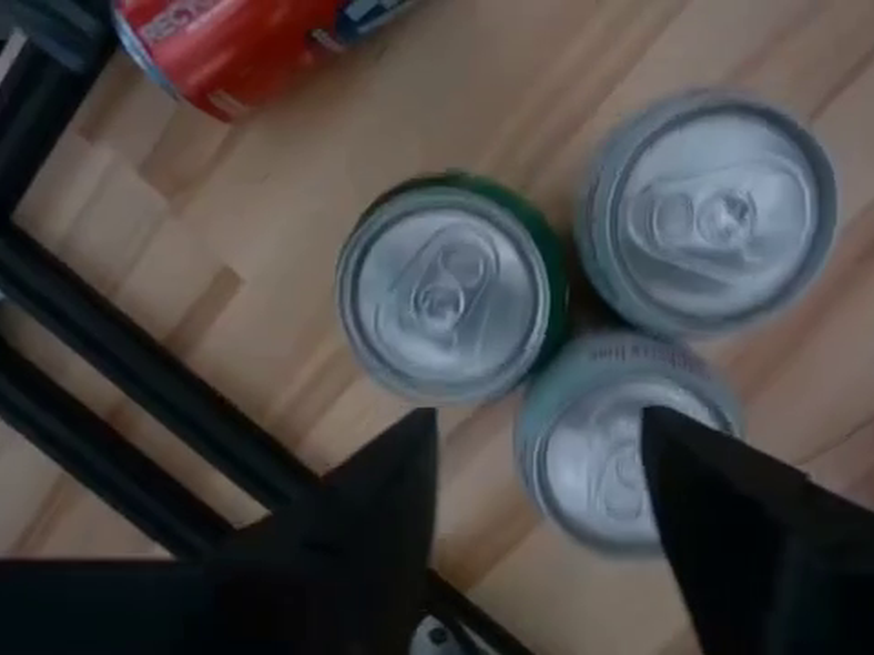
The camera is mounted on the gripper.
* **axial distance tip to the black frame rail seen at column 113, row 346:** 0.15 m.
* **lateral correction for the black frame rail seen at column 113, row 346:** Left.
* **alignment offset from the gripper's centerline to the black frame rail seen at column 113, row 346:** Left: 0.18 m; down: 0.04 m.
